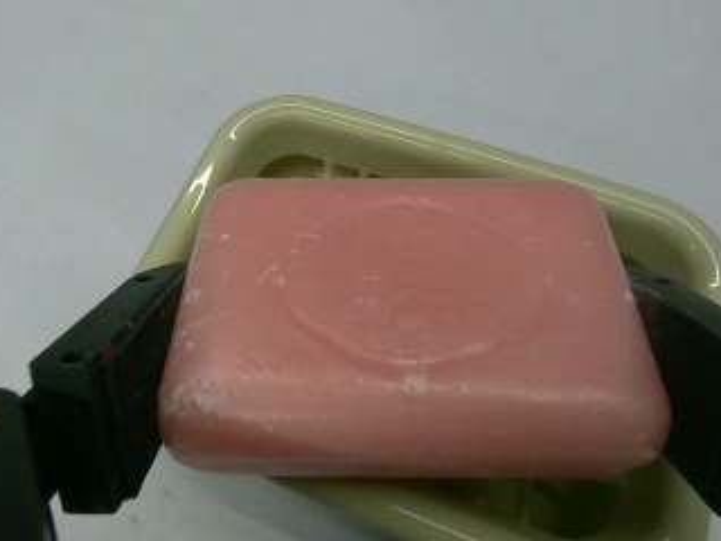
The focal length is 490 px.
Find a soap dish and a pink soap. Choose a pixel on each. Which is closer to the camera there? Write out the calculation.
Soap dish: pixel (309, 138), depth ≈ 12.6 cm
Pink soap: pixel (408, 343), depth ≈ 7.1 cm
Comparison: 7.1 < 12.6
Closer: pink soap
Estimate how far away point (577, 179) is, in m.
0.111
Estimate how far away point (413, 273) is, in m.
0.078
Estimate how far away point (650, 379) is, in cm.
7.0
